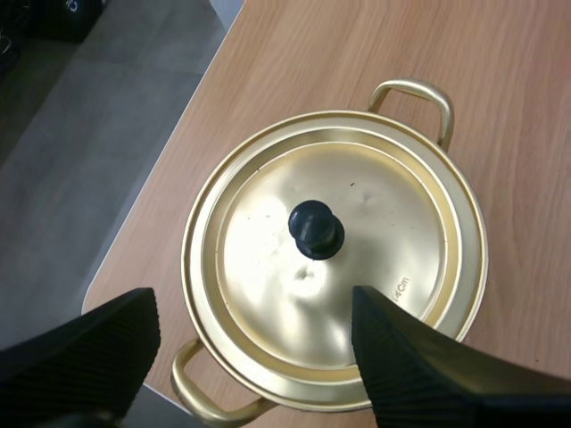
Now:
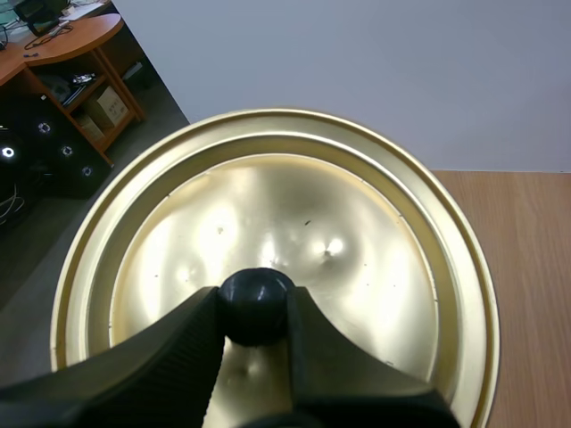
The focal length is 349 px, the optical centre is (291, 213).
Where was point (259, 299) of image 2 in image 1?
moved
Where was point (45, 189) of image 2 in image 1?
[30, 28]
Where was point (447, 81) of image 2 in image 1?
out of view
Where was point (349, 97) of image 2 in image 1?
out of view
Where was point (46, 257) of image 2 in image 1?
[41, 110]
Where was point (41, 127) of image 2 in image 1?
out of view
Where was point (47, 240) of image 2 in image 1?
[40, 90]
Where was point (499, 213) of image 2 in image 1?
out of view
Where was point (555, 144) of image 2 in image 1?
out of view
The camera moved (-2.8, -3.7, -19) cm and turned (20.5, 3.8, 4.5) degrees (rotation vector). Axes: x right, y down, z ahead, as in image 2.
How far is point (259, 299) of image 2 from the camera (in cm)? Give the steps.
In image 1: it moved, so can't triangulate
Depth ≈ 11.5 cm
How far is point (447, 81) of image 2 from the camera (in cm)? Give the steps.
In image 1: out of view, so can't triangulate
Depth ≈ 43.9 cm
